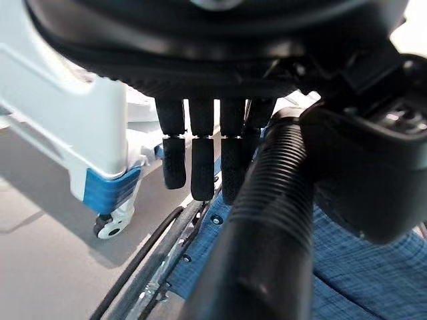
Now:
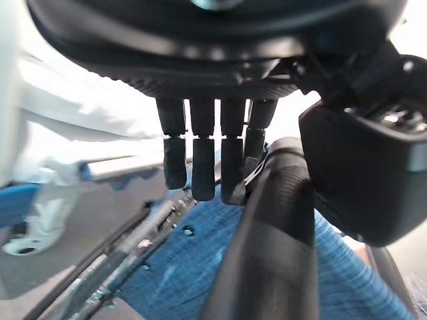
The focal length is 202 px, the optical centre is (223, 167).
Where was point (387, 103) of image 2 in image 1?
on the gripper
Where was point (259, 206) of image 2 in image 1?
on the gripper
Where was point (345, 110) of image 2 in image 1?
on the gripper
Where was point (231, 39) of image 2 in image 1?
on the gripper
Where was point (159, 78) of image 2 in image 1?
on the gripper
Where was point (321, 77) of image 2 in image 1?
on the gripper
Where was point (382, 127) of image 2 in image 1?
on the gripper
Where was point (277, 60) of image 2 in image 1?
on the gripper
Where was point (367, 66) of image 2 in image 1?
on the gripper
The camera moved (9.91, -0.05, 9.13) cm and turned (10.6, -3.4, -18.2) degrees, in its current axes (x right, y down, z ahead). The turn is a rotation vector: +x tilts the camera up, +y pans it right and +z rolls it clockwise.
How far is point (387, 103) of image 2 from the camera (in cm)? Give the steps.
In image 1: it moves with the camera, so can't triangulate
Depth ~ 4.7 cm
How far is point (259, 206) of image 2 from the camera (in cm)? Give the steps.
In image 1: it moves with the camera, so can't triangulate
Depth ~ 6.8 cm
